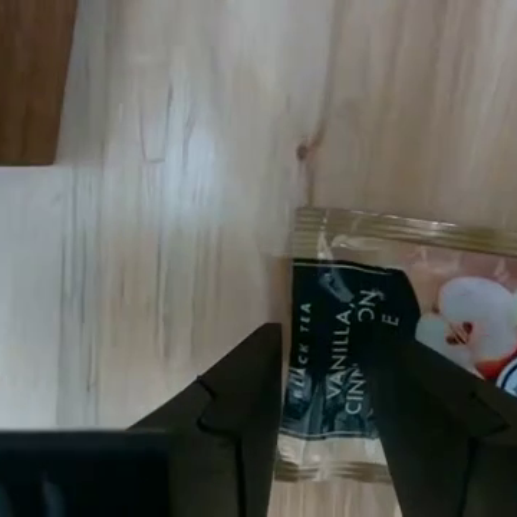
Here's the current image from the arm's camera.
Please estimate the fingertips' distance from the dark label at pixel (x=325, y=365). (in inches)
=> 0.7 in.
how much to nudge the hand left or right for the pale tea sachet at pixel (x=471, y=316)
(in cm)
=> Right 2.6 cm.
